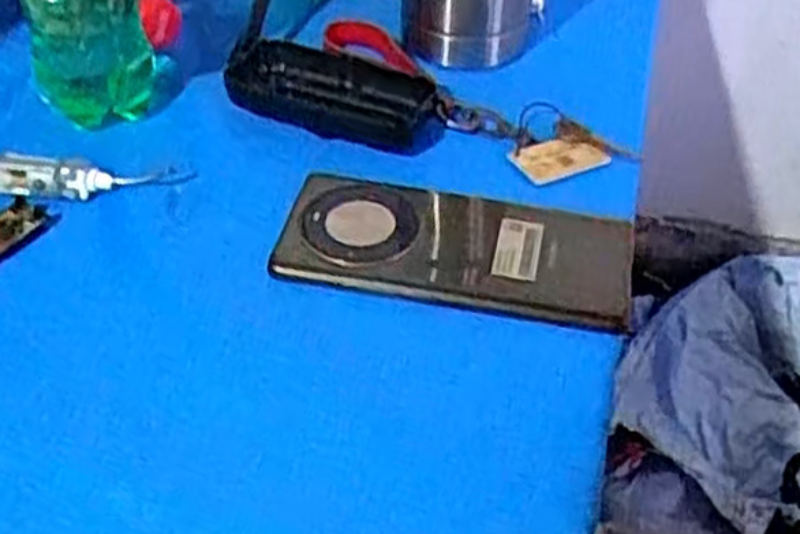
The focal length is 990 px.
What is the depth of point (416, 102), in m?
0.54
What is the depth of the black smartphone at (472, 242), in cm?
46.9
